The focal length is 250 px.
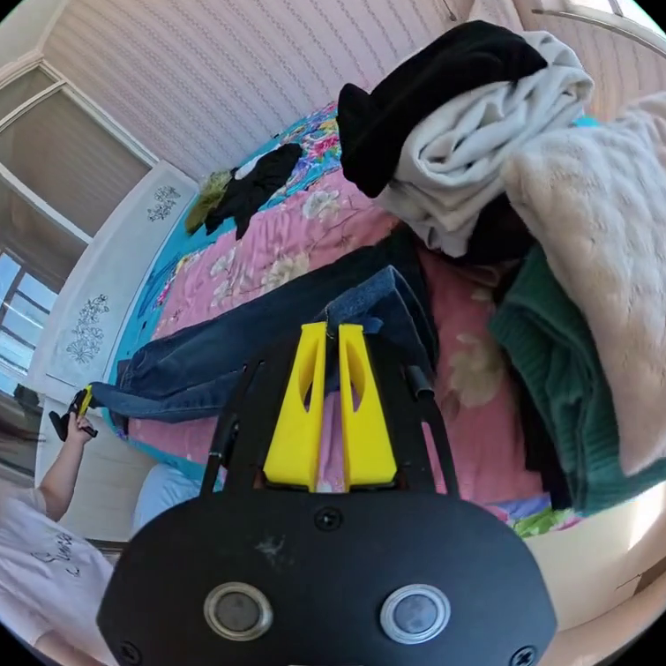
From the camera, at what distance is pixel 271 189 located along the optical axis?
0.923 meters

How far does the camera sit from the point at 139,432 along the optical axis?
27.65 inches

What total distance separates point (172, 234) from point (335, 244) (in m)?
1.698

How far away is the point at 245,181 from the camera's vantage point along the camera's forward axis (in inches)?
43.07

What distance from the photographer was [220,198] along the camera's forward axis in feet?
4.070

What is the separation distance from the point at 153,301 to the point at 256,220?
87.2cm

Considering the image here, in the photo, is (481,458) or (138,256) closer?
(481,458)

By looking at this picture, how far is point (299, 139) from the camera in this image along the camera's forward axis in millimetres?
1112

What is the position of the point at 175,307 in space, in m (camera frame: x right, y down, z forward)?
(-0.666, -0.104, 0.914)

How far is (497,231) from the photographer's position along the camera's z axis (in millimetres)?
226

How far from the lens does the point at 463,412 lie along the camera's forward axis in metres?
0.281

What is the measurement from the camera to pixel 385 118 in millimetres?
184

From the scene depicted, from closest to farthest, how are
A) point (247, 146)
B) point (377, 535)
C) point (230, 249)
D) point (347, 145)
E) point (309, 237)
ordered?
point (377, 535)
point (347, 145)
point (309, 237)
point (230, 249)
point (247, 146)

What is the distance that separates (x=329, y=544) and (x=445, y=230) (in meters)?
0.290

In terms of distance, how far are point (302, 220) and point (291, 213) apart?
80mm

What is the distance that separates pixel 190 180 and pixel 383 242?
2249mm

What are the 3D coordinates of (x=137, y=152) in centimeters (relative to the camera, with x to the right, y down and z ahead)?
(-172.1, -156.9, 138.2)

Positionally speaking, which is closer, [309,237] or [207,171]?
[309,237]

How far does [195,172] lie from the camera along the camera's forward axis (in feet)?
5.723

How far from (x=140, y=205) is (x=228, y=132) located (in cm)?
88.5

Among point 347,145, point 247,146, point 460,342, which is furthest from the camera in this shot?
point 247,146

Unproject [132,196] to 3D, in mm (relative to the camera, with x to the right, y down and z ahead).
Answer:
(-1526, -1026, 1326)

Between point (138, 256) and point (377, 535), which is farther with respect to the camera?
point (138, 256)
